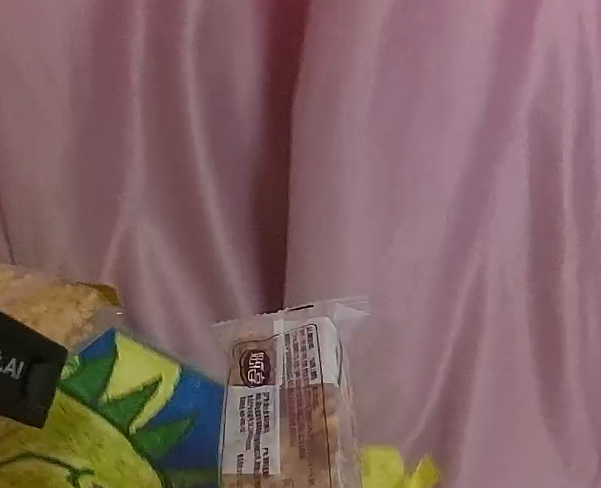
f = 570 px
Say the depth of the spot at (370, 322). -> Its depth is about 38.1 centimetres.
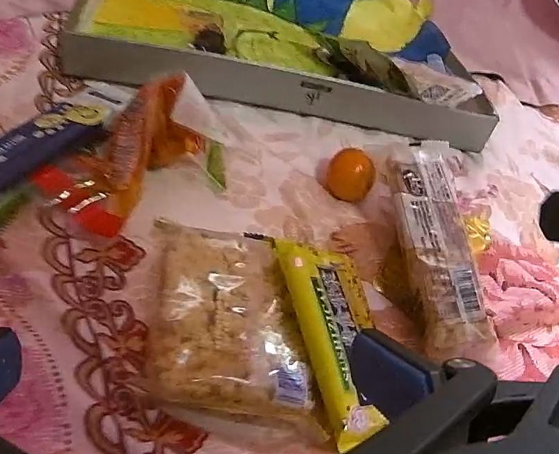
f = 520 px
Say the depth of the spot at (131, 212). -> Its depth is about 25.3 centimetres.
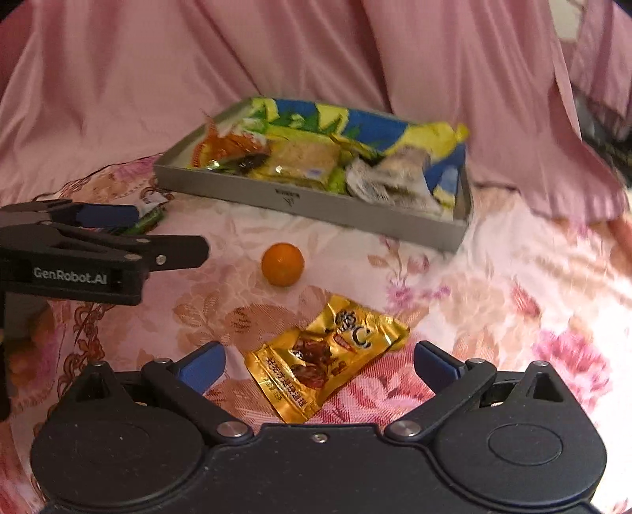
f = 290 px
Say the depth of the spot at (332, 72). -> Its depth is about 41.3 centimetres.
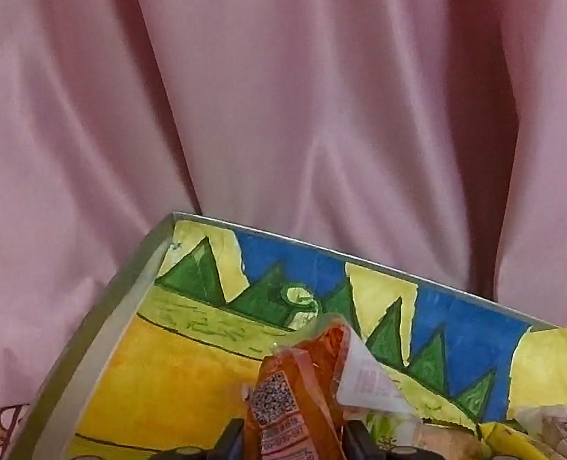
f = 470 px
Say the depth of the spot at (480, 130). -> Its depth is about 31.2 centimetres.
